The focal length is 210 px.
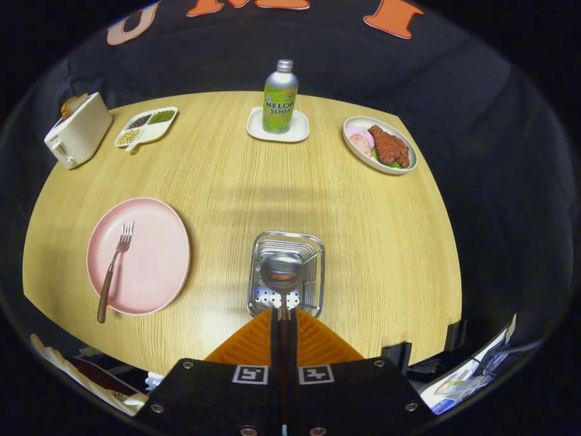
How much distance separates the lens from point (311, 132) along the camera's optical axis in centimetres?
43.1

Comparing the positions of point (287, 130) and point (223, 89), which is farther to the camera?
point (223, 89)

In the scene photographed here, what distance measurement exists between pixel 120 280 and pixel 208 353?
0.598 feet

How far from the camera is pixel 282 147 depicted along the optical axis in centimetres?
39.5

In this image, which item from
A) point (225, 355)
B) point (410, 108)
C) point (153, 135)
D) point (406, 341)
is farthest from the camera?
point (410, 108)

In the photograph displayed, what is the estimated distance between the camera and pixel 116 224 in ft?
0.850

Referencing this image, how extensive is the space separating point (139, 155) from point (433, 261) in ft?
2.134

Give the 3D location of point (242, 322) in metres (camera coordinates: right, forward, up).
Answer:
(-0.063, 0.235, -0.157)

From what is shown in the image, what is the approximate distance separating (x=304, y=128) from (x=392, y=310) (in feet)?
1.447

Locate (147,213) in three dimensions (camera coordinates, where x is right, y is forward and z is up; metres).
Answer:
(-0.233, 0.283, 0.012)

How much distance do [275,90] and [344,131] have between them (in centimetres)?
18.3

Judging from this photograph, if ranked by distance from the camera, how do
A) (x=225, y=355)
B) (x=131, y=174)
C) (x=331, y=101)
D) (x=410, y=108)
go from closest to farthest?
(x=225, y=355), (x=131, y=174), (x=331, y=101), (x=410, y=108)

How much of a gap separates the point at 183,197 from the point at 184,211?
0.107 ft

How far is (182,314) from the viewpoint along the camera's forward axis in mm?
226

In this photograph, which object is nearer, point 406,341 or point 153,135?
point 406,341

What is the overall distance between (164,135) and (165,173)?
0.468 feet

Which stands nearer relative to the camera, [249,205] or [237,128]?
[249,205]

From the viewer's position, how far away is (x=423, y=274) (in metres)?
0.303

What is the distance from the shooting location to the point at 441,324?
0.256 meters

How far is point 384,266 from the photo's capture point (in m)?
0.302

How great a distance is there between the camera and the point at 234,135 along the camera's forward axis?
1.303 feet

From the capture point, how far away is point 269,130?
1.305 ft

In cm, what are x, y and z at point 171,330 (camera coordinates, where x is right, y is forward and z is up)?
(-16.3, 20.9, -17.5)
